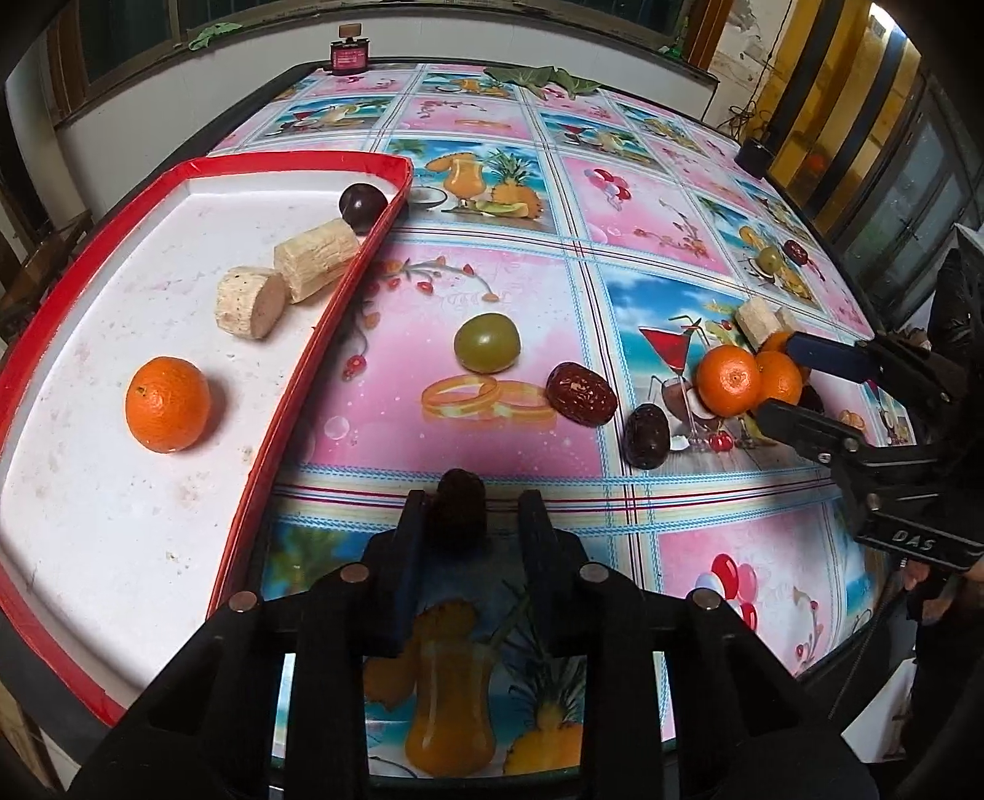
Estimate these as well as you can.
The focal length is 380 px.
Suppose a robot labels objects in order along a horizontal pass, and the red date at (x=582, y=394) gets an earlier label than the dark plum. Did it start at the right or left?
Right.
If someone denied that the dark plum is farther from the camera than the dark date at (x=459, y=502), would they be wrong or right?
Wrong.
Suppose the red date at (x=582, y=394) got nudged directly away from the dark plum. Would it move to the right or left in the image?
Right.
